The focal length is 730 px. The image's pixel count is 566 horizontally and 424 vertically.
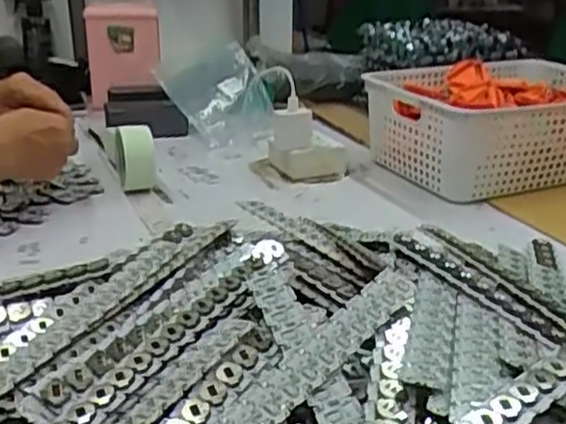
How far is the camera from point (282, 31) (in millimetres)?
1537

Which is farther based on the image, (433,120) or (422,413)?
(433,120)

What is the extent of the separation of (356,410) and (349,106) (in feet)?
3.079

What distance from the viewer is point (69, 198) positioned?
3.039 feet

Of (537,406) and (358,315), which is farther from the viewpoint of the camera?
(358,315)

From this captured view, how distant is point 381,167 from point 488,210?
0.194 meters

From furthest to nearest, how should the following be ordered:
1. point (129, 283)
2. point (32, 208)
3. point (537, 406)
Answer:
point (32, 208) > point (129, 283) > point (537, 406)

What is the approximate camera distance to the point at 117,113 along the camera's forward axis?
118.1 cm

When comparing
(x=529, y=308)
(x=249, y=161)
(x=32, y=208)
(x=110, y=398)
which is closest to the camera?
(x=110, y=398)

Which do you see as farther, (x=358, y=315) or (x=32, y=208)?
(x=32, y=208)

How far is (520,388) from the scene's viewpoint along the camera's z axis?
16.62 inches

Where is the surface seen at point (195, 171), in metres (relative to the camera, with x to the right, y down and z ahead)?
(-0.122, -0.057, 1.022)

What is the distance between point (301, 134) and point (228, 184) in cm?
12.4

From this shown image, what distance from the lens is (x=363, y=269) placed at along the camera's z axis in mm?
593

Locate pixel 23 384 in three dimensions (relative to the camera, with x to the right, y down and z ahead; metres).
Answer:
(-0.173, 0.116, 0.493)

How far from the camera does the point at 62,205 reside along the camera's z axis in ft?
2.977

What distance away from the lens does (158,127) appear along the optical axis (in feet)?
3.924

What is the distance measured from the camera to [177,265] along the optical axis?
62.0cm

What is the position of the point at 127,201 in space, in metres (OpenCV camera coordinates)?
(-0.196, -0.013, 0.928)

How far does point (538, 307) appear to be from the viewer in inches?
21.07

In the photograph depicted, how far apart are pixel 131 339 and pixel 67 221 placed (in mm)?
363

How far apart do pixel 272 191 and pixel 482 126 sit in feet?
0.923

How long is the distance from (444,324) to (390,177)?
0.536 meters
